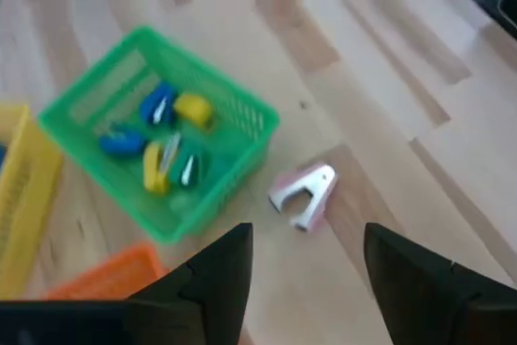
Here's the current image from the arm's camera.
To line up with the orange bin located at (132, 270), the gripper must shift left.
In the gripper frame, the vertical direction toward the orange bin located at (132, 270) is down.
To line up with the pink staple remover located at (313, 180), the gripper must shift right.
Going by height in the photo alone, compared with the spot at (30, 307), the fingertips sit higher.
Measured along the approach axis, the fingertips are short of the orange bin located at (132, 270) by 7.4 centimeters.
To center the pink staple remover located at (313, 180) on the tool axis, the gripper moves 1.4 centimeters right and 2.8 centimeters down.
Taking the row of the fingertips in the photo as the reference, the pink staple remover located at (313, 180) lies above it.
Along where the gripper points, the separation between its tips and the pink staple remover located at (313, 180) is 13.2 centimeters.
